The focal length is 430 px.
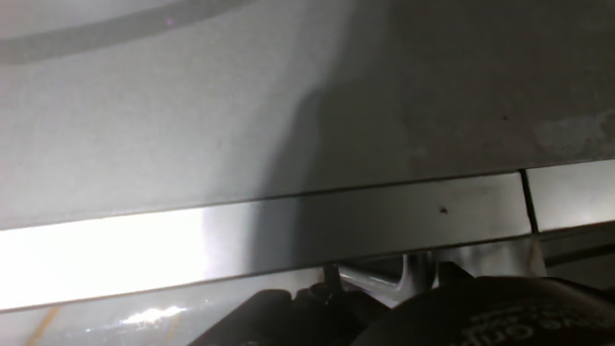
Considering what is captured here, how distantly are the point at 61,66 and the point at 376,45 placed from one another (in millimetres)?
102

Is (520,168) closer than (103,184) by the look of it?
No

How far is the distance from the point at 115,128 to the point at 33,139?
2.3 centimetres

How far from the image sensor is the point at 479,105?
0.521 feet

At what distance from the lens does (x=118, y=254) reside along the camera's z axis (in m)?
0.13

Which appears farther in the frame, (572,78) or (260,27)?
(572,78)

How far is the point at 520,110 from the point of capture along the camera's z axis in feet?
0.53

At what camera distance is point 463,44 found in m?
0.16

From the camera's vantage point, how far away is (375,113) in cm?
15.1

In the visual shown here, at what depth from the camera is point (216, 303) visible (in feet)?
1.28

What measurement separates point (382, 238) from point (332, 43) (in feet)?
0.23

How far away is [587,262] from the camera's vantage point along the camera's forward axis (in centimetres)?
46.4

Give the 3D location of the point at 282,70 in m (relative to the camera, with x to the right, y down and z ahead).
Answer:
(-0.011, -0.035, 0.147)

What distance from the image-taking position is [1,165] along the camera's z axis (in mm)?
127

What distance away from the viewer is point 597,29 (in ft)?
0.57

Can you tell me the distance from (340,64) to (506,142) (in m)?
0.07

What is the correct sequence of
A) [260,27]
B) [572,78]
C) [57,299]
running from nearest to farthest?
1. [57,299]
2. [260,27]
3. [572,78]

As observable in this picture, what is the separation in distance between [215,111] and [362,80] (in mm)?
51

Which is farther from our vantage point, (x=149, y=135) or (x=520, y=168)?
(x=520, y=168)

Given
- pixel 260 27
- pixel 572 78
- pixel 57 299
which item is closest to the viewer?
pixel 57 299

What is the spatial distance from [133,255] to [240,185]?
0.125 ft

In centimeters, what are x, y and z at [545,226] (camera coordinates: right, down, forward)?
(8.4, 1.9, 15.9)

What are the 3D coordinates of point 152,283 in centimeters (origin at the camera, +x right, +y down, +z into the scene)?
(-4.9, 3.3, 13.2)
